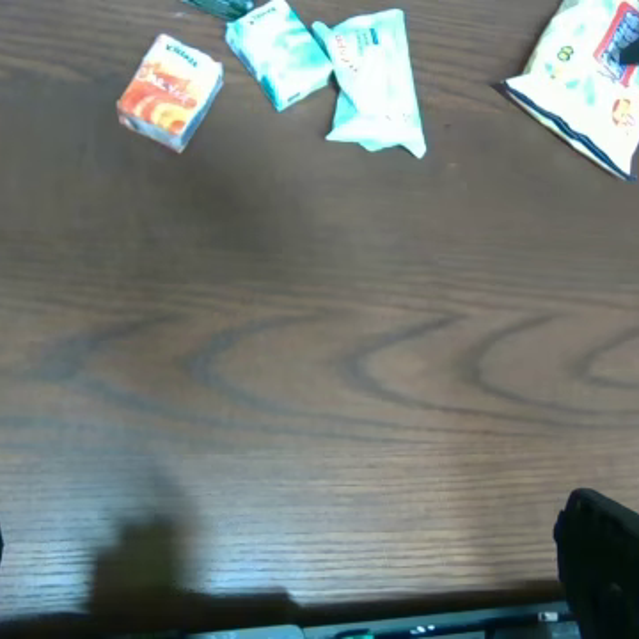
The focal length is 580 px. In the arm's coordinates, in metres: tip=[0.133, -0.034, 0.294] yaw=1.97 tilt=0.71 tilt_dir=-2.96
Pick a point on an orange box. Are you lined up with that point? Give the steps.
Orange box: at (174, 86)
Spot straight below the gripper: (181, 475)
Error right in the picture ≈ -0.020 m
Error up in the picture ≈ 0.273 m
Picture right, in the arm's axes = (cos(yaw), sin(yaw)) = (cos(1.97), sin(1.97)) = (-0.389, 0.921)
Picture up, in the arm's axes = (-sin(yaw), cos(yaw)) = (-0.921, -0.389)
Move = error right × picture right + error up × picture up = -0.020 × (-0.389, 0.921) + 0.273 × (-0.921, -0.389) = (-0.244, -0.125) m
New position = tip + move = (0.133, -0.034) + (-0.244, -0.125) = (-0.111, -0.159) m
Distance to move = √((-0.244)² + (-0.125)²) = 0.274 m
Lined up (within 0.02 m)? 0.274 ≥ 0.02, so no
